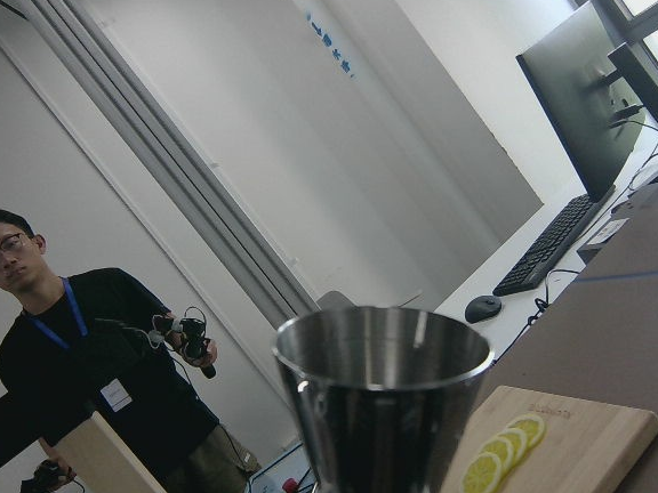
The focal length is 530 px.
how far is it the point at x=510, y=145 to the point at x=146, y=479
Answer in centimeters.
About 199.7 centimeters
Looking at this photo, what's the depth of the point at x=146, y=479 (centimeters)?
About 118.2 centimeters
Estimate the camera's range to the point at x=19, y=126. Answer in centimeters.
About 243.1 centimeters
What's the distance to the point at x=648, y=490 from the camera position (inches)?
About 17.3 inches
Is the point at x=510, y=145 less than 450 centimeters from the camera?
Yes
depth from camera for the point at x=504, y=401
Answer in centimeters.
About 66.8 centimeters
